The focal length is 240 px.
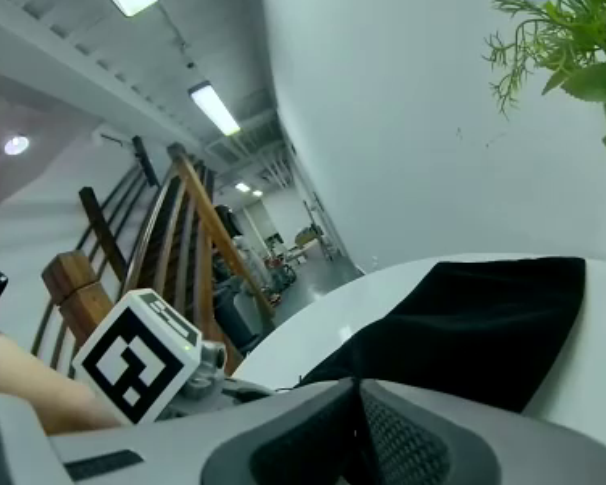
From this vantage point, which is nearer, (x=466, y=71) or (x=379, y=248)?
(x=466, y=71)

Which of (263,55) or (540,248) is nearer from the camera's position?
(540,248)

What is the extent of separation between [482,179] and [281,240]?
409.9cm

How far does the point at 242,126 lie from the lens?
354.0 centimetres

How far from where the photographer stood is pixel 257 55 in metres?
2.347

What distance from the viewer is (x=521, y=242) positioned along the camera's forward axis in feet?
1.028

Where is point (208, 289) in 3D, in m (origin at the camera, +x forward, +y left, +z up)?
(2.213, 0.872, -0.416)

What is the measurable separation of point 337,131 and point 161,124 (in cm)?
248.6

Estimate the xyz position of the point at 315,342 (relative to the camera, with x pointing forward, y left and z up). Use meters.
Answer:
(0.422, -0.018, -0.181)

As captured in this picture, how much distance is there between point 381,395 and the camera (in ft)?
0.271

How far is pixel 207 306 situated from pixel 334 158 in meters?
1.518

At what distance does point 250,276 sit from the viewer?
10.517ft

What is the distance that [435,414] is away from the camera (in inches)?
2.39

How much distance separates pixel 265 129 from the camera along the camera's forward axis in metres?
3.958

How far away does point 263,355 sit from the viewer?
48.7cm

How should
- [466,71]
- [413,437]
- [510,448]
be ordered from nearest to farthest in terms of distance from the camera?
[510,448] → [413,437] → [466,71]

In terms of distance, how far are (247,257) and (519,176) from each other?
11.853 ft

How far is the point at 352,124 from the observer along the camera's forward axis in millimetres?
896

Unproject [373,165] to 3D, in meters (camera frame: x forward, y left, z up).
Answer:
(0.890, -0.261, 0.302)

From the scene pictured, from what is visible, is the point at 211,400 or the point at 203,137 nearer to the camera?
the point at 211,400

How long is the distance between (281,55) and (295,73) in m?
0.297

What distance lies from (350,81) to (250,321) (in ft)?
7.307

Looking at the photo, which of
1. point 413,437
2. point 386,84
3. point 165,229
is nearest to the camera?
point 413,437
